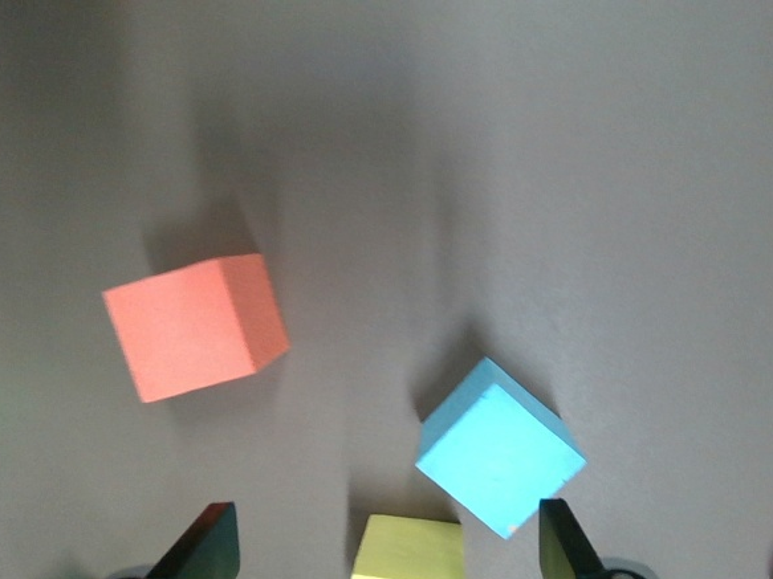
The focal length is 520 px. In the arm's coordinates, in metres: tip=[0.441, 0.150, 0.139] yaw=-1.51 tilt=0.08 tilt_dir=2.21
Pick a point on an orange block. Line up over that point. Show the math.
Orange block: at (194, 327)
Going straight down, the gripper lands at: (419, 381)
Offset right in the picture ≈ -0.104 m
Offset up in the picture ≈ 0.043 m
Picture right, in the arm's axes = (cos(yaw), sin(yaw)) = (cos(-1.51), sin(-1.51)) = (0.061, -0.998)
Picture up, in the arm's axes = (-sin(yaw), cos(yaw)) = (0.998, 0.061)
Move = offset right · picture right + offset up · picture up = -0.104 · (0.061, -0.998) + 0.043 · (0.998, 0.061) = (0.037, 0.106) m
Target = tip + move = (0.441, 0.150) + (0.037, 0.106) = (0.478, 0.256) m
Length of the move = √(0.037² + 0.106²) = 0.112 m
Lined up already (within 0.02 m)? 0.112 ≥ 0.02, so no
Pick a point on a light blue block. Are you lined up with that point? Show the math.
Light blue block: at (499, 448)
Going straight down, the gripper lands at: (419, 381)
Offset right in the picture ≈ 0.042 m
Offset up in the picture ≈ -0.017 m
Picture right, in the arm's axes = (cos(yaw), sin(yaw)) = (cos(-1.51), sin(-1.51)) = (0.061, -0.998)
Picture up, in the arm's axes = (-sin(yaw), cos(yaw)) = (0.998, 0.061)
Move = offset right · picture right + offset up · picture up = 0.042 · (0.061, -0.998) + (-0.017) · (0.998, 0.061) = (-0.014, -0.043) m
Target = tip + move = (0.441, 0.150) + (-0.014, -0.043) = (0.427, 0.107) m
Length of the move = √((-0.014)² + (-0.043)²) = 0.045 m
Lined up (within 0.02 m)? 0.045 ≥ 0.02, so no
